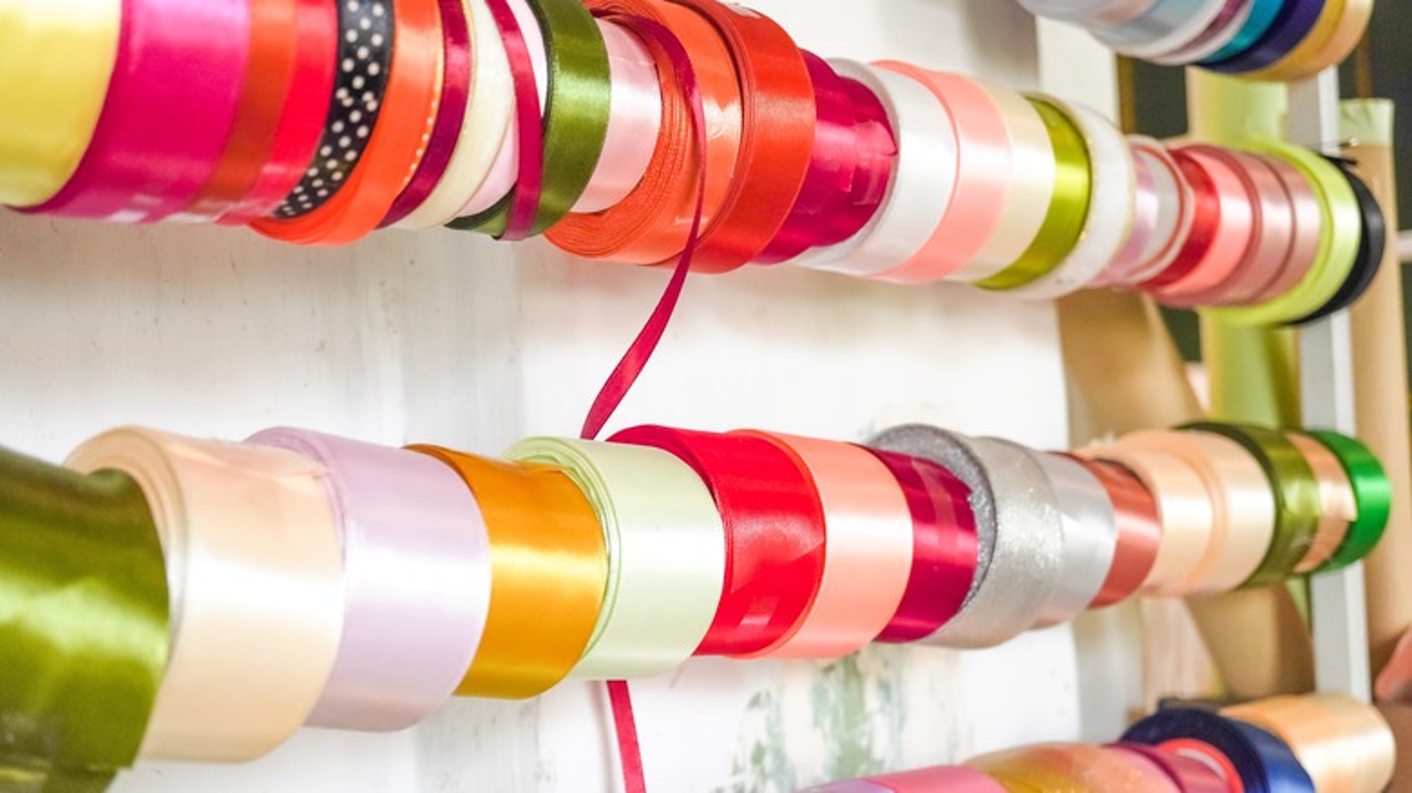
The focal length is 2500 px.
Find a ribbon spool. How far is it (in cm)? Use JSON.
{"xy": [236, 589], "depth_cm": 84.4}
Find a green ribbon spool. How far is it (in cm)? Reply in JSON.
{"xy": [1059, 207], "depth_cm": 121.1}
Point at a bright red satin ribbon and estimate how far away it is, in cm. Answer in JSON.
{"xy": [933, 547], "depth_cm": 112.2}
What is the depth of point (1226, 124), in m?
1.592
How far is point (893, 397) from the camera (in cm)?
125.6
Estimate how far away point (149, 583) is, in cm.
82.1
